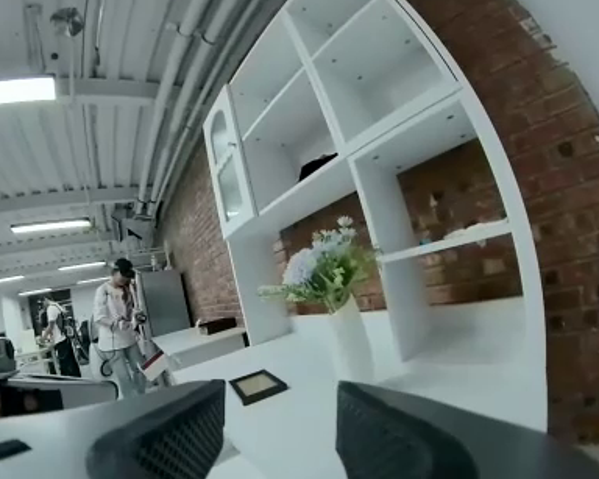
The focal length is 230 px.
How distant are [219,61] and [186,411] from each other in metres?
1.83

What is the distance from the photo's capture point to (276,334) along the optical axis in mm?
1039

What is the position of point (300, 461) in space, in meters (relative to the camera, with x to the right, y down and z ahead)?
(0.009, 0.296, 0.239)

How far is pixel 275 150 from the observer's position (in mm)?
973

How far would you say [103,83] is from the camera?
4.340 ft

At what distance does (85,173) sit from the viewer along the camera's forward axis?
2.19 meters

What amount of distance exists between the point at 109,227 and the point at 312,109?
13.949 feet

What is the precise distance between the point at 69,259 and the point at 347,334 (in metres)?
5.39

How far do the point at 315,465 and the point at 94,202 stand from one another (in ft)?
12.07

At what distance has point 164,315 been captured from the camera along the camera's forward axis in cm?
237.1

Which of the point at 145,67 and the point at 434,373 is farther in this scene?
the point at 145,67

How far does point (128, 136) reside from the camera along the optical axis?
203.6 cm

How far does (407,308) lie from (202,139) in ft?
6.99

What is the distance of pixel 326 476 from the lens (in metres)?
0.20

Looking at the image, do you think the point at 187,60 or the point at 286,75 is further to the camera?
the point at 187,60

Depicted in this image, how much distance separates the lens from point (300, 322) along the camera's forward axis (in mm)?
1038

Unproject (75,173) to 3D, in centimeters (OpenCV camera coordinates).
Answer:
(-269.2, -89.2, 214.1)

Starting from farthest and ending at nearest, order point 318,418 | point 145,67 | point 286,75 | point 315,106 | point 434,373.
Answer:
point 145,67, point 286,75, point 315,106, point 434,373, point 318,418

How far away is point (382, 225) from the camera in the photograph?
53.4cm

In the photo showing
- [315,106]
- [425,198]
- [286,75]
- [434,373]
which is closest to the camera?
[434,373]

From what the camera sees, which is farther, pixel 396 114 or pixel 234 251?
pixel 234 251

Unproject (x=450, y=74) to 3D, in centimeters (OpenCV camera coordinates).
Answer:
(27.8, -30.6, 35.9)

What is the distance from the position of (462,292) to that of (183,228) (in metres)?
2.63
